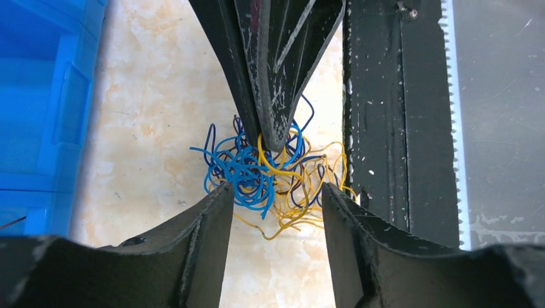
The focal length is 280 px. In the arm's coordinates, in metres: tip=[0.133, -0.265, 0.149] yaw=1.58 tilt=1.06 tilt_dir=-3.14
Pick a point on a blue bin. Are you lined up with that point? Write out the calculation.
Blue bin: pixel (50, 28)
Where the gripper would land if lowered vertically: (276, 198)
Gap right in the image: about -0.197 m
Gap up in the image: about 0.144 m
Image right, in the arm's axes = (cos(yaw), sin(yaw)) = (cos(1.58), sin(1.58)) = (-0.009, 1.000)
Image up, in the arm's axes = (-sin(yaw), cos(yaw)) = (-1.000, -0.009)
Move = gap right * image right + gap up * image up = -0.197 * (-0.009, 1.000) + 0.144 * (-1.000, -0.009) = (-0.142, -0.198) m
New position = tip + move = (0.133, -0.265) + (-0.142, -0.198) = (-0.009, -0.463) m
Length of the move = sqrt((-0.142)^2 + (-0.198)^2) = 0.244 m
Lined up (within 0.02 m)? 0.244 >= 0.02, so no
